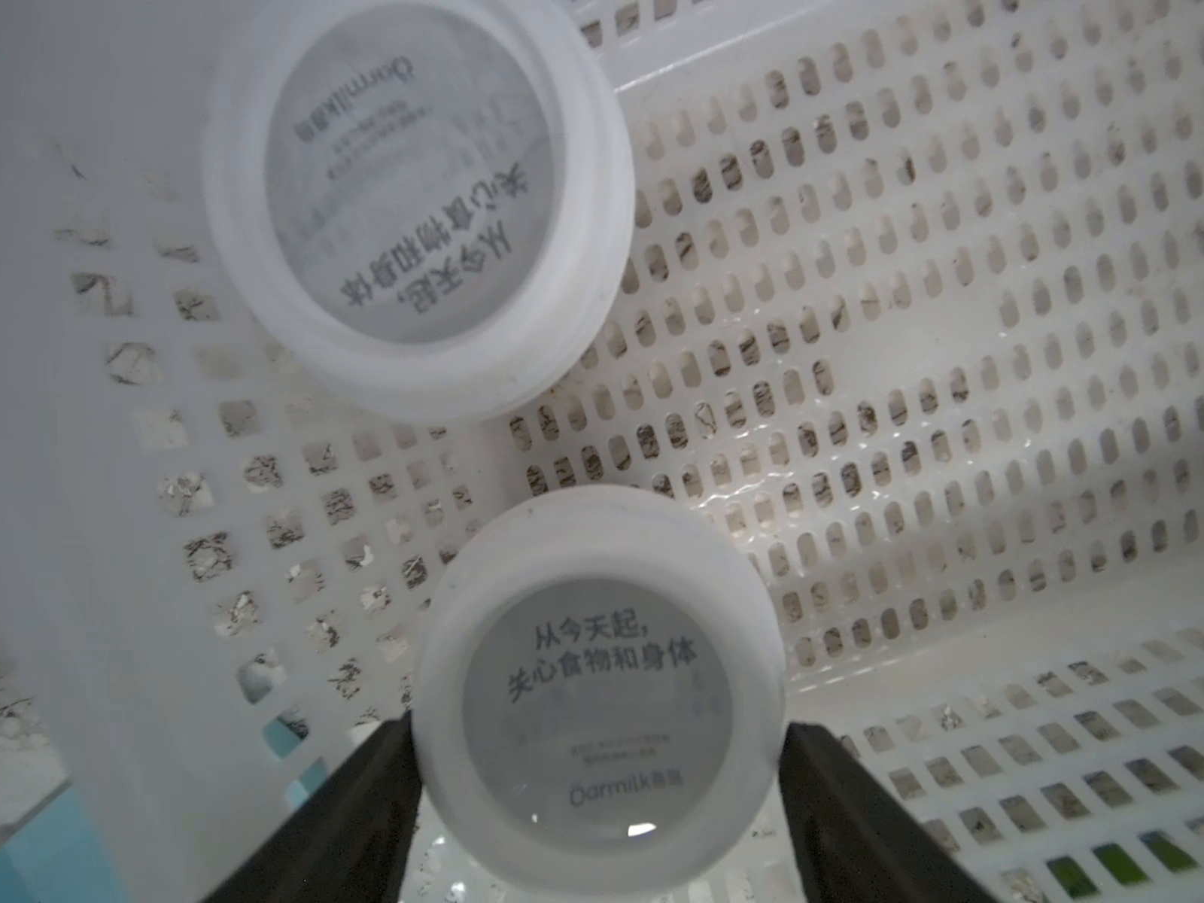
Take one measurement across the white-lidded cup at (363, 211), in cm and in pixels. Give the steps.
Physical size ≈ 6.7 cm
Edge pixels: (208, 211), (632, 211)
Apparent size = 632 − 208 = 424 px
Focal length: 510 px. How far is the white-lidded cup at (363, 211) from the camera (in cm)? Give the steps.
Distance from the camera = focal length × physical size / apparent size = 510 × 6.7 / 424 = 8.1 cm
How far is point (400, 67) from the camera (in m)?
0.078
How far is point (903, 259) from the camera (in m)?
0.151
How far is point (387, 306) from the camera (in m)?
0.082
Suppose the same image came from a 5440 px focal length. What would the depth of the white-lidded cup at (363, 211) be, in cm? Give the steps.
Distance from the camera = focal length × physical size / apparent size = 5440 × 6.7 / 424 = 86.0 cm
